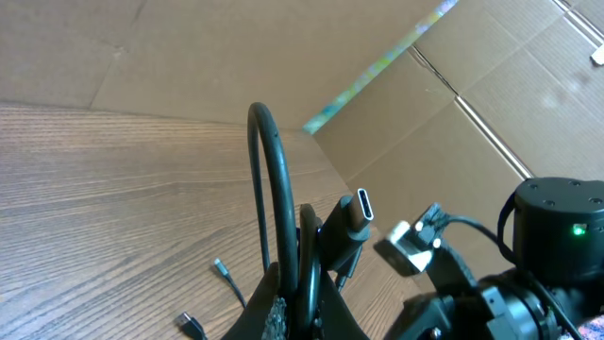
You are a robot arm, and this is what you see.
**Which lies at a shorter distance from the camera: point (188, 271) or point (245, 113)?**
Point (188, 271)

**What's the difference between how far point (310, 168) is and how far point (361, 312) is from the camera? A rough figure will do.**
Approx. 10 inches

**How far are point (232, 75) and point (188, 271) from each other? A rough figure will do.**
Approx. 15 inches

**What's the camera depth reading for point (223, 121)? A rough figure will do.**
Approx. 29 inches

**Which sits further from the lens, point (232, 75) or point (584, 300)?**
Point (232, 75)

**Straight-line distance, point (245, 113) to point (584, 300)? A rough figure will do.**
Approx. 27 inches

